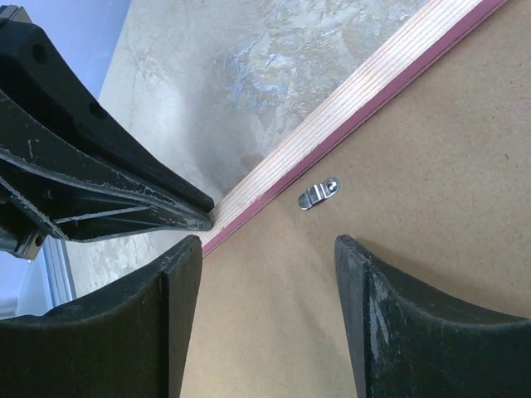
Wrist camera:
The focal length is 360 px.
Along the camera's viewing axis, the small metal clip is 16.4cm out.
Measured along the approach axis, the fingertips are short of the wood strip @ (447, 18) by 4.6cm.
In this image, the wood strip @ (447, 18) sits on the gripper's right.
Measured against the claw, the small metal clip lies right.
